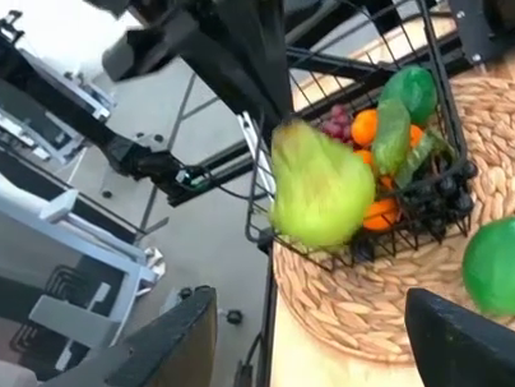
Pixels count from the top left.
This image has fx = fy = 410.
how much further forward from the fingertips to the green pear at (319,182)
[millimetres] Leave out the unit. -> 168
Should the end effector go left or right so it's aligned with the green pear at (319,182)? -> right
